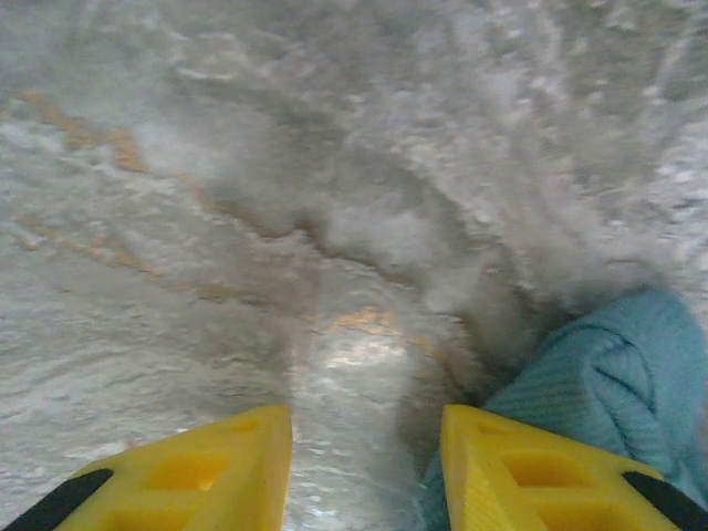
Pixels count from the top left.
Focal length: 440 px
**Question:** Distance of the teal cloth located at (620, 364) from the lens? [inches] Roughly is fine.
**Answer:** Its depth is about 3 inches.

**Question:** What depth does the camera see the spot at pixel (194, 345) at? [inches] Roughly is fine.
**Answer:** That's 3 inches.

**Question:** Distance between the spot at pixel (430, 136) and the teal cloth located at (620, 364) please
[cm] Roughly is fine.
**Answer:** It's about 6 centimeters.

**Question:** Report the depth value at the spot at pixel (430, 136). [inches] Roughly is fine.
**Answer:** 3 inches, roughly.

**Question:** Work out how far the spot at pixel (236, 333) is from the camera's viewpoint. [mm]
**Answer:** 86 millimeters.

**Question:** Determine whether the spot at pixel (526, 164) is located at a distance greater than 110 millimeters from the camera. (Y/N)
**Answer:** N

